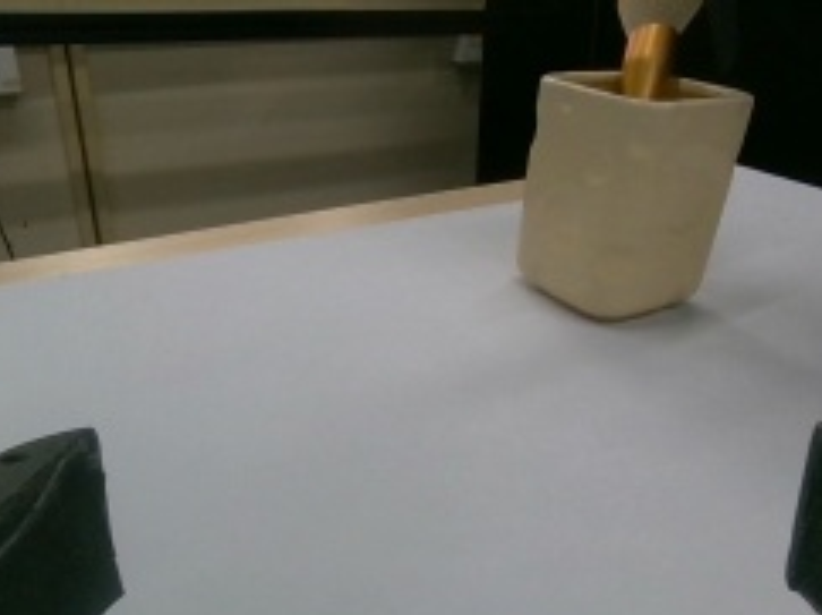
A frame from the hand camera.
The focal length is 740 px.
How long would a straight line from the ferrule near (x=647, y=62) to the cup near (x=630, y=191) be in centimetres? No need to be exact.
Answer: Estimated: 6 centimetres.
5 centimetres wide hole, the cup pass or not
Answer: No
